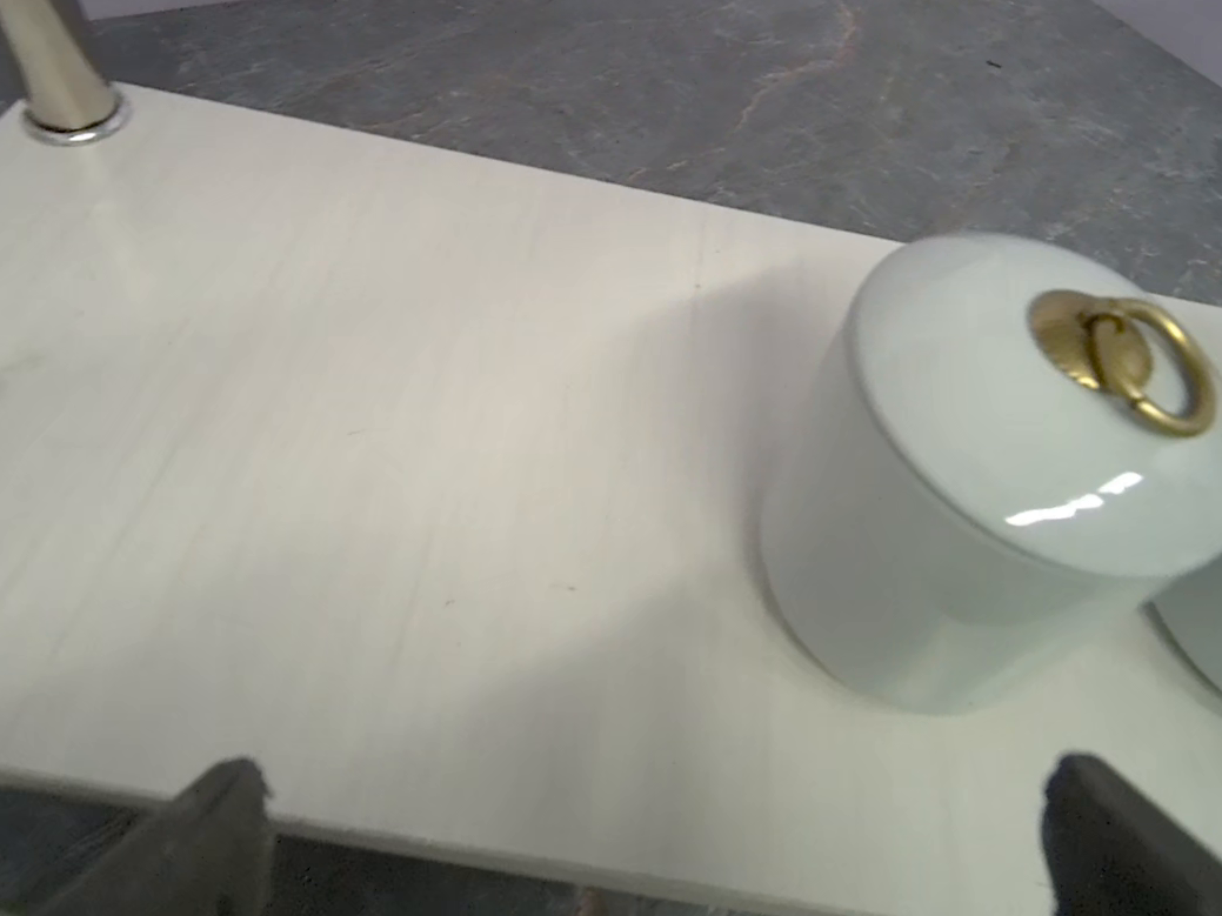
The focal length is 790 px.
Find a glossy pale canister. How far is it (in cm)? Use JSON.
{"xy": [1009, 479], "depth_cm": 12.7}
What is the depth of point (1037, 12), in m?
0.582
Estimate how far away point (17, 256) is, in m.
0.223
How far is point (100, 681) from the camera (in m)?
0.161
